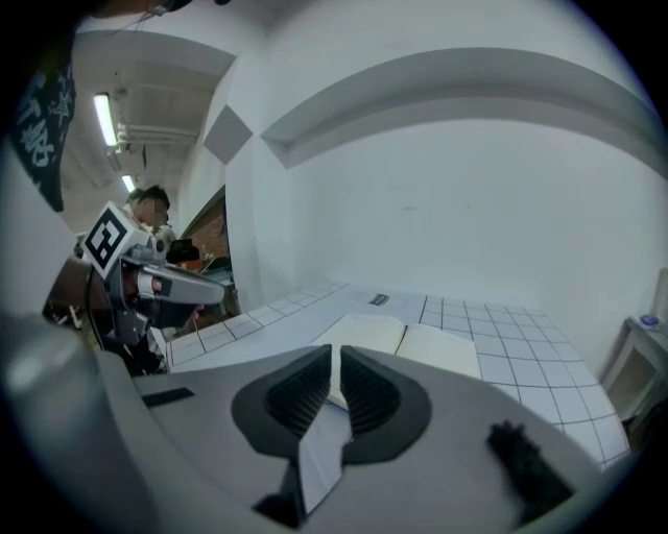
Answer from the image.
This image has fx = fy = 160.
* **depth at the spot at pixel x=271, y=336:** 31.0 cm.
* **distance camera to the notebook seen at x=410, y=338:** 27.0 cm.
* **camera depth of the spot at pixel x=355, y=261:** 60.8 cm.
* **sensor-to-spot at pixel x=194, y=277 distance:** 15.0 cm.
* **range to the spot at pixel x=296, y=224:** 74.8 cm.
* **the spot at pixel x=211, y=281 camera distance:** 16.8 cm.
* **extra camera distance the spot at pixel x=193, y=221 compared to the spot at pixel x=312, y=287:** 129.1 cm.
